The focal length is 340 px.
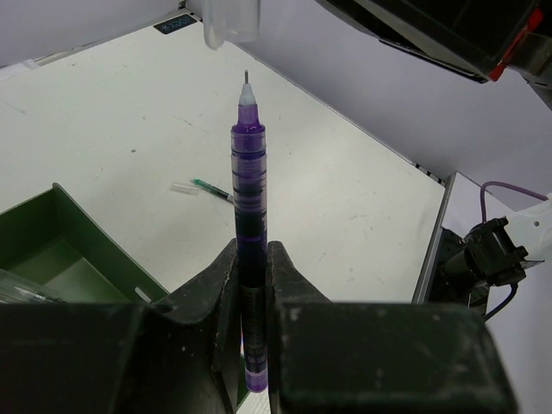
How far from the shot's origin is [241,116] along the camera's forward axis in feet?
0.29

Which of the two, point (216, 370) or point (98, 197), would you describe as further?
point (98, 197)

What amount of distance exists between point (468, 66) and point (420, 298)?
505mm

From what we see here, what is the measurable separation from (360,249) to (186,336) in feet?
1.74

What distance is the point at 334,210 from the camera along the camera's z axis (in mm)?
578

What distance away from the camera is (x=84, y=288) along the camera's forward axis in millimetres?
252

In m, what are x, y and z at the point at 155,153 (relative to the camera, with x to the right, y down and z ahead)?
(-0.175, -0.087, 0.521)

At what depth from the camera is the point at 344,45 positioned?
701 mm

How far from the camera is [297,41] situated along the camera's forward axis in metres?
0.74

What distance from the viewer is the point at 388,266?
552 millimetres

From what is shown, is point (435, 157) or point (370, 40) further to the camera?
point (435, 157)

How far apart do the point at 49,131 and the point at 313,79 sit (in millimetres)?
545

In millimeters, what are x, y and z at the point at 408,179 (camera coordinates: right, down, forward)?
(285, -62, 692)

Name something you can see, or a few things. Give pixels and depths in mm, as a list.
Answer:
- green drawer (69,250): 264 mm
- cap (231,21): 77 mm
- thin purple pen (247,198): 97 mm
- thin green pen (211,190): 514 mm

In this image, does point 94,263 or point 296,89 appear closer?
point 94,263

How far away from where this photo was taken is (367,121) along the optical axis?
30.62 inches

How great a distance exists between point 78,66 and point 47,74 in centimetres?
5.1

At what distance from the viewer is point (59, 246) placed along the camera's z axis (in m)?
0.26
